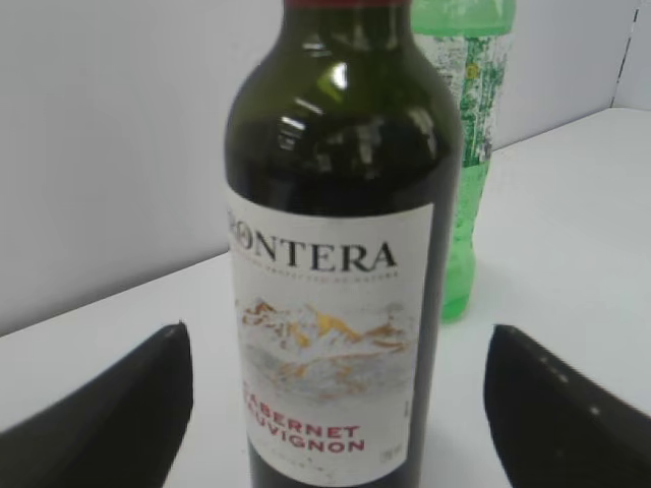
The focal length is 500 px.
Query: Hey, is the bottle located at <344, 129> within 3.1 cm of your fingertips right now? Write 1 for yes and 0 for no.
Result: 0
